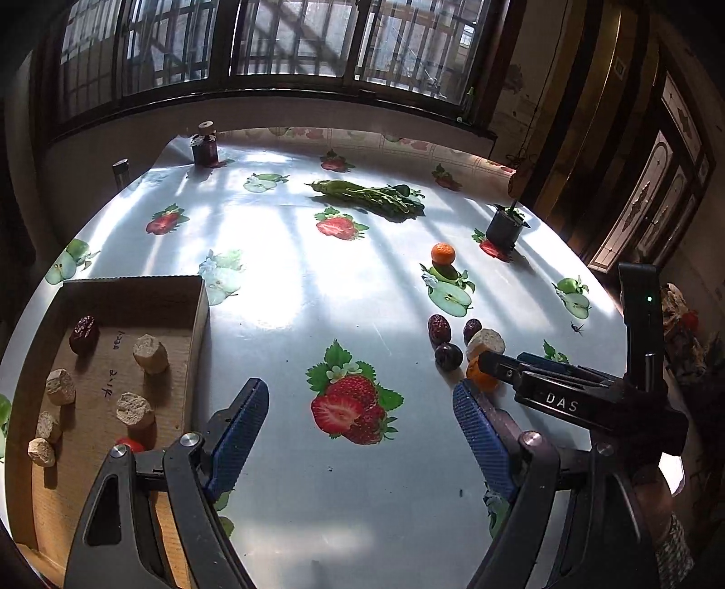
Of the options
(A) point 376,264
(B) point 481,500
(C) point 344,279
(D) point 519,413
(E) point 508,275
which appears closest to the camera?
(B) point 481,500

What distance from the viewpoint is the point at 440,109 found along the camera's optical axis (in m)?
1.07

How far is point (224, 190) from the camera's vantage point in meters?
0.40

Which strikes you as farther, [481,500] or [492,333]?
[492,333]

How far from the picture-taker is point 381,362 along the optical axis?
240mm

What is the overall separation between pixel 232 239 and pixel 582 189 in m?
1.50

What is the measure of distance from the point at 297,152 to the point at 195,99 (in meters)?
0.84

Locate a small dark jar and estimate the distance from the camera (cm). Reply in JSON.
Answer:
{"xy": [205, 147], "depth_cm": 44.8}

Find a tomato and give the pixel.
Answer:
[129,444]

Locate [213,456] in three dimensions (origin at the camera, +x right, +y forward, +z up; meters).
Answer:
(-0.044, 0.066, -0.045)

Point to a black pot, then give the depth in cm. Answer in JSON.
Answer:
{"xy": [505, 229], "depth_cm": 41.3}

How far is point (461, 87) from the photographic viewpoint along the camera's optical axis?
1.00 meters

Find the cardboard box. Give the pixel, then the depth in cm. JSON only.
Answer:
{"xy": [200, 317], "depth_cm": 20.1}

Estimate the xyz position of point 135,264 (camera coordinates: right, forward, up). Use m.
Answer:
(-0.278, 0.258, 0.050)

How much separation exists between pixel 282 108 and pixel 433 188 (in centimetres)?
84.6

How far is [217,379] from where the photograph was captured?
19.8cm

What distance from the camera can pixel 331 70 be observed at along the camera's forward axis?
3.083 feet

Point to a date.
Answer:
(84, 333)

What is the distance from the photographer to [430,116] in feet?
3.37

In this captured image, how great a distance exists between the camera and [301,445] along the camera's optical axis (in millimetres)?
179

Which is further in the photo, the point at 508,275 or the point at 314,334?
the point at 508,275

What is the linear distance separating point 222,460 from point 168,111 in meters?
1.43
